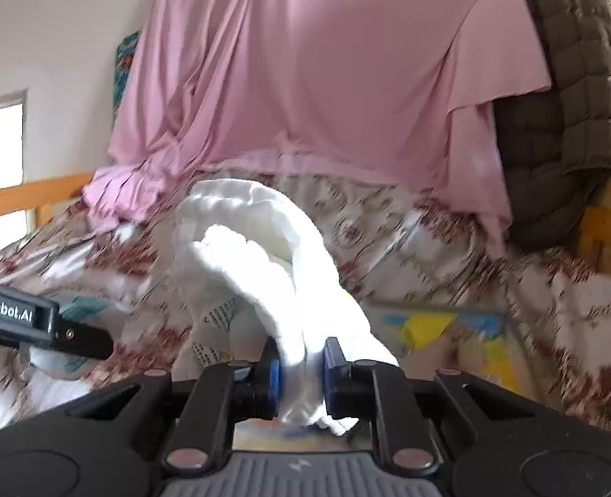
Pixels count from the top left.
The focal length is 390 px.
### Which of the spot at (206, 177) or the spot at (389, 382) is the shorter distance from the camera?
spot at (389, 382)

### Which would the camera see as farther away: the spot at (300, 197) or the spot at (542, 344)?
spot at (300, 197)

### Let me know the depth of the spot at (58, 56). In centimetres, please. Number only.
115.0

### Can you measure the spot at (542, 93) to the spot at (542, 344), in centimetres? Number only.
52.8

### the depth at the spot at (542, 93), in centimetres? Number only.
64.3

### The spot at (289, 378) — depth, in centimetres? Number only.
12.2

